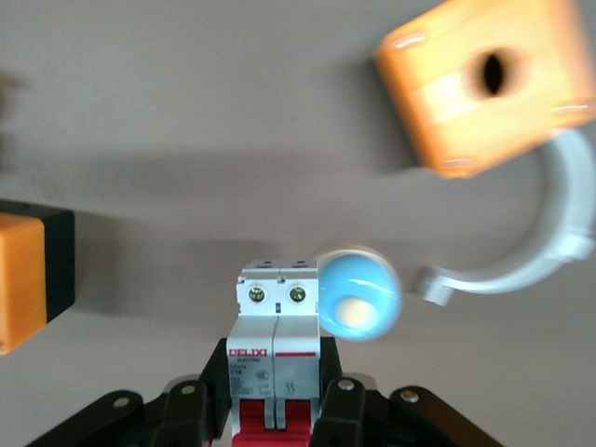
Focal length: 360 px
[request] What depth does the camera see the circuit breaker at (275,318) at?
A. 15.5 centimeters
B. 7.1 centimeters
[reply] A
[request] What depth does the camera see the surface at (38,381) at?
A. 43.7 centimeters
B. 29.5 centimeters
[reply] B
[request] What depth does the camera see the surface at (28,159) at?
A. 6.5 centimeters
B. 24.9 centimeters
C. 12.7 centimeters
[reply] B
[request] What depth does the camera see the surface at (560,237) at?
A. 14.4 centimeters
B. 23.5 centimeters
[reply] B
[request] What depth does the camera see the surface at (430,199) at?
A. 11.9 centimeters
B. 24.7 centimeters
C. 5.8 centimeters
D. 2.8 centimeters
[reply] B
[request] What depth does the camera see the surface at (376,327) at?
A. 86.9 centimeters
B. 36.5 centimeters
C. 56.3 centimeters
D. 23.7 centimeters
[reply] D
